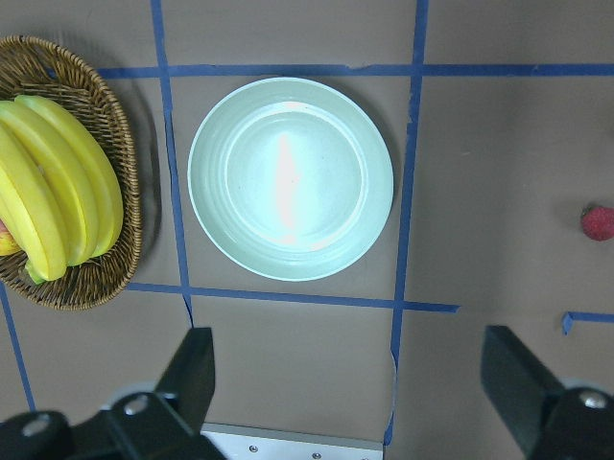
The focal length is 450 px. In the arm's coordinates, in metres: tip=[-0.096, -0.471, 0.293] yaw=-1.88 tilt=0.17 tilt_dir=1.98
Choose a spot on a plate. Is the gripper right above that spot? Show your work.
Plate: pixel (291, 170)
Going straight down, the gripper lands at: (369, 178)
Offset right in the picture ≈ -0.076 m
Offset up in the picture ≈ 0.006 m
Picture right, in the arm's axes = (cos(yaw), sin(yaw)) = (cos(-1.88), sin(-1.88)) = (-0.304, -0.953)
Picture up, in the arm's axes = (-sin(yaw), cos(yaw)) = (0.953, -0.304)
Move = offset right * picture right + offset up * picture up = -0.076 * (-0.304, -0.953) + 0.006 * (0.953, -0.304) = (0.029, 0.071) m
Target = tip + move = (-0.096, -0.471) + (0.029, 0.071) = (-0.067, -0.400) m
Distance to move = sqrt(0.029^2 + 0.071^2) = 0.077 m
Lined up (within 0.02 m)? 0.077 >= 0.02, so no
